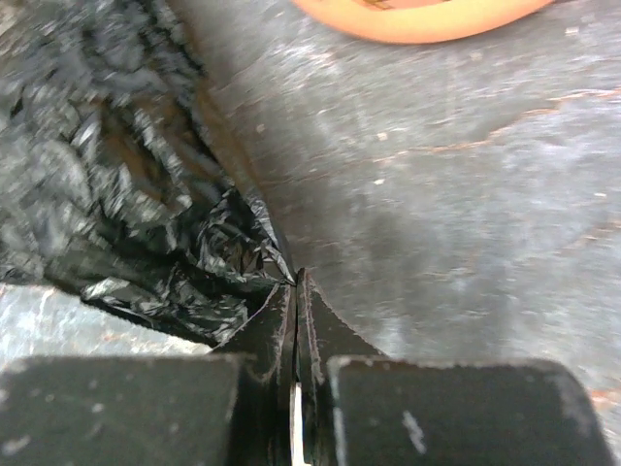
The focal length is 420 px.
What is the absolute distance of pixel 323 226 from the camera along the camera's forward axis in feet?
0.706

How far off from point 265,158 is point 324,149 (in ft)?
0.117

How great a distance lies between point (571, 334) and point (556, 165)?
2.77 inches

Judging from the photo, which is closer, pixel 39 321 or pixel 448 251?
pixel 448 251

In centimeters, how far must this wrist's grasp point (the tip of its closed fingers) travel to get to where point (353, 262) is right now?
6.2

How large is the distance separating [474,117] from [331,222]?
0.276ft

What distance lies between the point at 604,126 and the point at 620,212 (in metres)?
0.037

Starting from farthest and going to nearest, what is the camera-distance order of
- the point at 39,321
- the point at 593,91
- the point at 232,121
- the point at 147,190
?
the point at 39,321, the point at 232,121, the point at 593,91, the point at 147,190

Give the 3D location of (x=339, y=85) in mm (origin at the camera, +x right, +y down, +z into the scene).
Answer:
(16, -80, 229)

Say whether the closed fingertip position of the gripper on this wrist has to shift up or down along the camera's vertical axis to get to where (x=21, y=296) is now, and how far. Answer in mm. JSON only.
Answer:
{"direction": "down", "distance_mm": 28}

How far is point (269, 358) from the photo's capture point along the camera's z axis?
76 mm

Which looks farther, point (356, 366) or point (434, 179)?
point (434, 179)

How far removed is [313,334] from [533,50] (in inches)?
7.07

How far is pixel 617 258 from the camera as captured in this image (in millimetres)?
165

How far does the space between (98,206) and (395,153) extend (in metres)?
0.136

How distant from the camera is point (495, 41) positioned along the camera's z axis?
201 millimetres

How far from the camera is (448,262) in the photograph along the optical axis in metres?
0.189

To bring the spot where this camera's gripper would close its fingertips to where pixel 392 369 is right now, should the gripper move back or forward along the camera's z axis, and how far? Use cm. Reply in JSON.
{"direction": "back", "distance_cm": 11.6}

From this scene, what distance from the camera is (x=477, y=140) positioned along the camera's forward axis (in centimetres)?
19.5

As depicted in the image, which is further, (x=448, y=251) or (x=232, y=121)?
(x=232, y=121)

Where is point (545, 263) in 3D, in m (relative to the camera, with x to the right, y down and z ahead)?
(0.097, 0.013, 0.175)

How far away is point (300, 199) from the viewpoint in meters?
0.224

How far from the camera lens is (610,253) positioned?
0.167 m

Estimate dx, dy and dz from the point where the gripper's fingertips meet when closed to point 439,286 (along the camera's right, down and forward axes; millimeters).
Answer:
(62, 7, 39)

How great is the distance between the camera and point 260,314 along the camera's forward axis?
10.4 centimetres

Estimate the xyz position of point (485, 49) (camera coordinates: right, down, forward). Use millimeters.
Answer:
(84, -88, 202)

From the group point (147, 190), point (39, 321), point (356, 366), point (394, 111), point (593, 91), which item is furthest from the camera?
point (39, 321)
